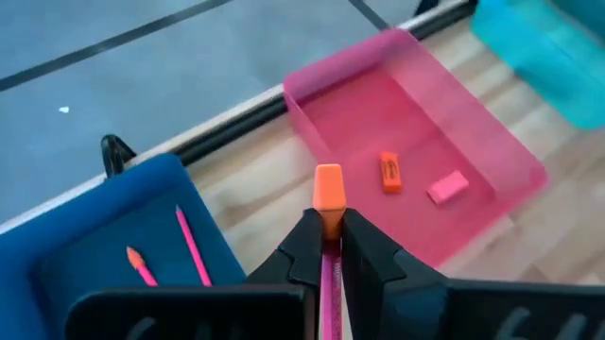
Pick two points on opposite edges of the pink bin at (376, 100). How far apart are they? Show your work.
Physical span ≈ 27.3 cm
Opposite edges: (321, 60), (487, 226)
Apparent span = √((487 − 321)² + (226 − 60)²) = 235 px
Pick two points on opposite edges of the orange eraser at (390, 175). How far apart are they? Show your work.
Physical span ≈ 5.1 cm
Opposite edges: (389, 152), (392, 193)
Apparent span = √((392 − 389)² + (193 − 152)²) = 41 px
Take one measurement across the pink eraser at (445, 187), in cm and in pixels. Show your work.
Physical span ≈ 5.0 cm
Opposite edges: (430, 198), (463, 176)
Apparent span = √((463 − 430)² + (198 − 176)²) = 40 px
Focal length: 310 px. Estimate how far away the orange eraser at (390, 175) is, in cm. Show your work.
Distance = focal length × physical span / apparent span = 310 × 5.1 / 41 = 38.6 cm
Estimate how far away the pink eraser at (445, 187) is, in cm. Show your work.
Distance = focal length × physical span / apparent span = 310 × 5.0 / 40 = 38.8 cm
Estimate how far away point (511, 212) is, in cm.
36.6
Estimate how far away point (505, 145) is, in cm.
34.5
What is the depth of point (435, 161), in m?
0.390
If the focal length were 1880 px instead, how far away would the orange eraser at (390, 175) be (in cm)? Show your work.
Distance = focal length × physical span / apparent span = 1880 × 5.1 / 41 = 233.9 cm
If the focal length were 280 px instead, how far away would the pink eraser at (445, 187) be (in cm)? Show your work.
Distance = focal length × physical span / apparent span = 280 × 5.0 / 40 = 35.0 cm
